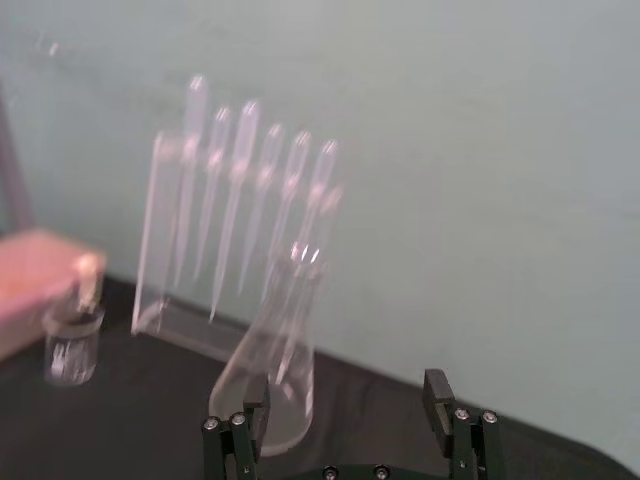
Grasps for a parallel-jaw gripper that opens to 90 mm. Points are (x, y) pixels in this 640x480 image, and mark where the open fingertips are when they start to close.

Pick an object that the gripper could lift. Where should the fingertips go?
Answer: [[26, 353], [115, 346]]

